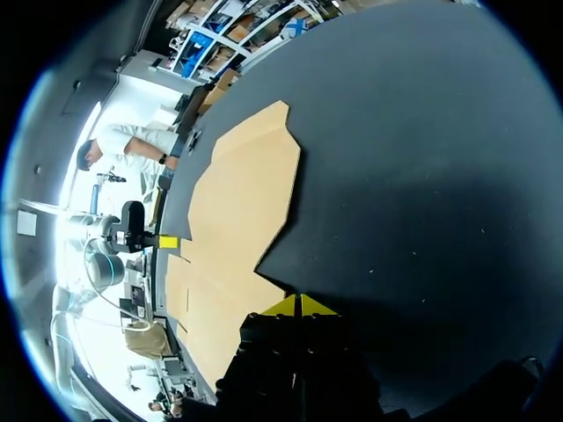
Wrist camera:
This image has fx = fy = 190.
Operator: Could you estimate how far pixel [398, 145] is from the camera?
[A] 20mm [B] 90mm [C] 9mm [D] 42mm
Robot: [B]
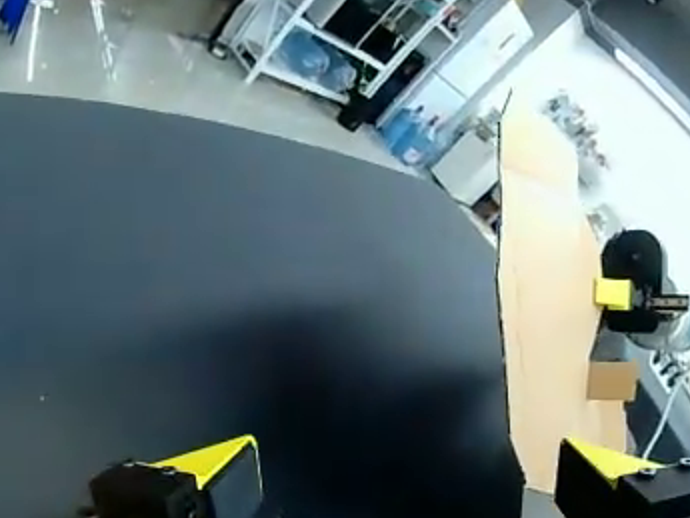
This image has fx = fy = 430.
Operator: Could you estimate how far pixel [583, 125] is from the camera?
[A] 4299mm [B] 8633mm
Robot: [A]
